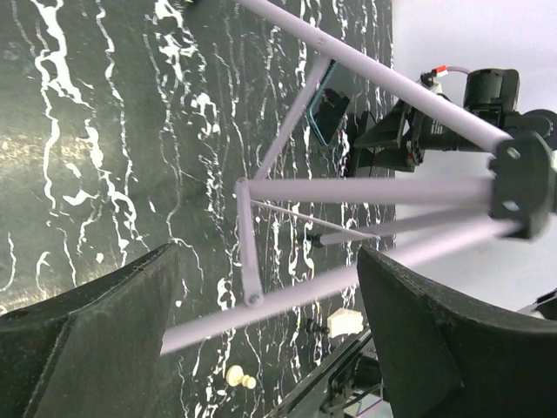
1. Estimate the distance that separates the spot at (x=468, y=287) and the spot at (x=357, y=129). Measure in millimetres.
Close to 450 millimetres.
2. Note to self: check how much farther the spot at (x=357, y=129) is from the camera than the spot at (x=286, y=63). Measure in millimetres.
My estimate is 177 millimetres.
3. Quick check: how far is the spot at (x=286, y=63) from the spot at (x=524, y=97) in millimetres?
They're about 515 millimetres apart.
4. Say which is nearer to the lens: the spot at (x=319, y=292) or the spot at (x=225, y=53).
the spot at (x=319, y=292)
